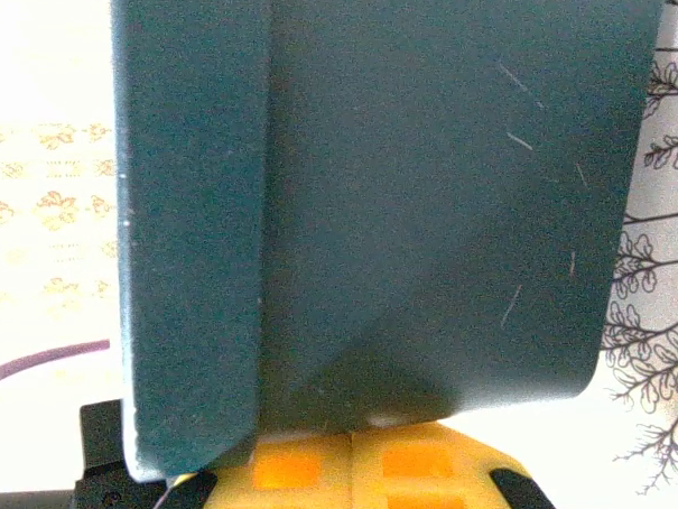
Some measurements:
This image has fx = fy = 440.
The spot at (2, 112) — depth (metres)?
0.701 m.
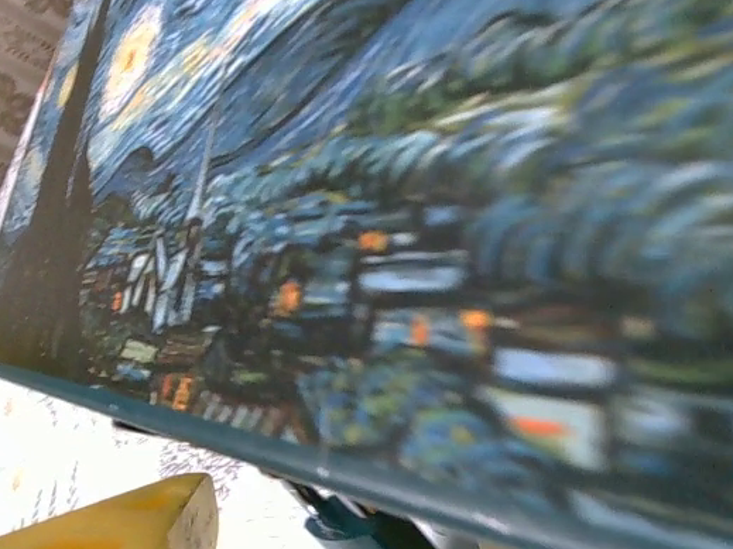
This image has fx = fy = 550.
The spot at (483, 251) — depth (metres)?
0.037 m.
